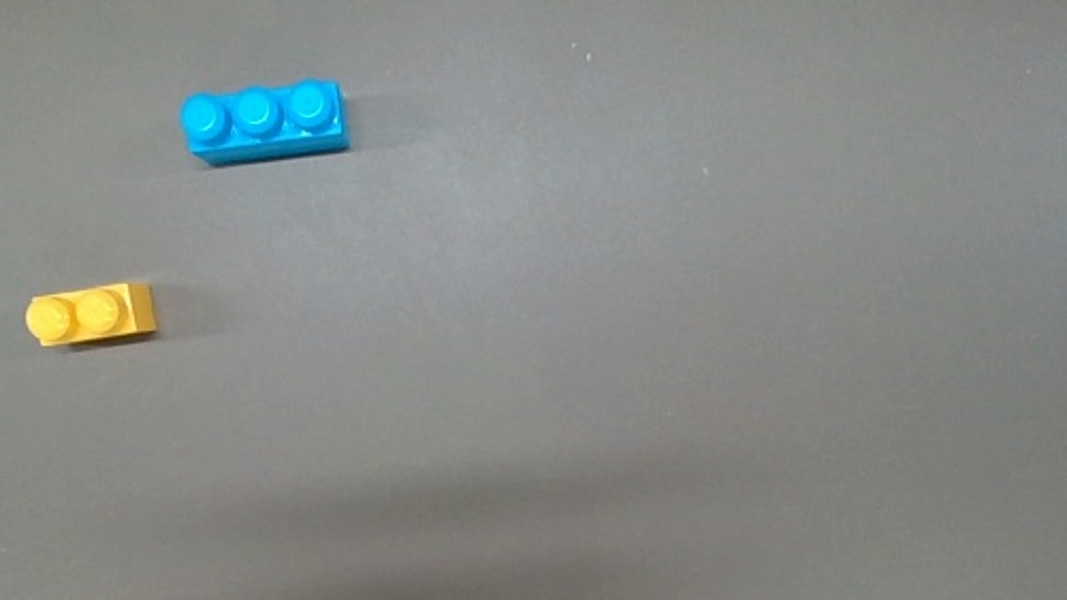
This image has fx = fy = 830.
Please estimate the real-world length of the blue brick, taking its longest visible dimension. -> That's around 9.2 cm.
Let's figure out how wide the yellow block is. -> Roughly 3.1 cm.
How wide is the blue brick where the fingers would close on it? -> It measures about 4.4 cm.
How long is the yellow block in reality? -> I'd guess 7.6 cm.
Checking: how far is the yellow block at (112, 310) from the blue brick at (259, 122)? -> About 14.3 cm.
